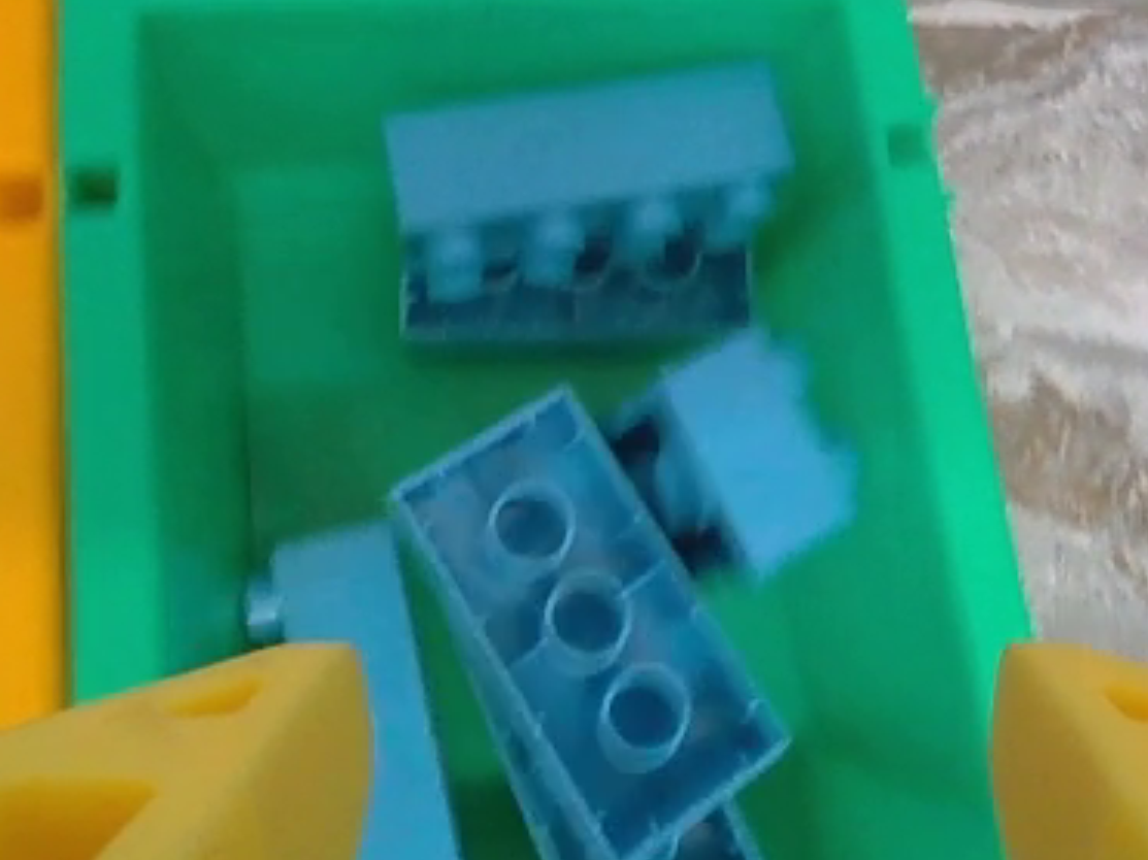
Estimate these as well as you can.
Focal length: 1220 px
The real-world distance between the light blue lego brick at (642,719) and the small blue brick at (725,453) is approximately 0.043 m.
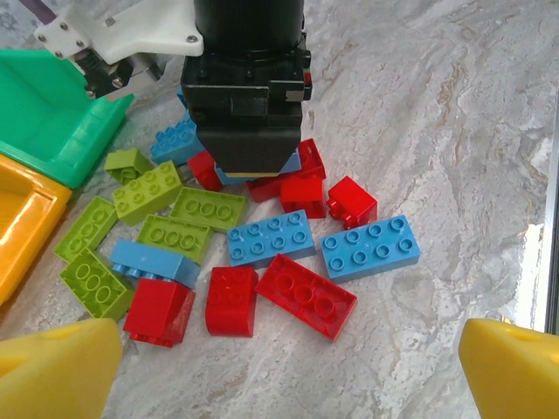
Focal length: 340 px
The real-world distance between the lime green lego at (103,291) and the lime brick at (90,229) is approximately 0.076 m.
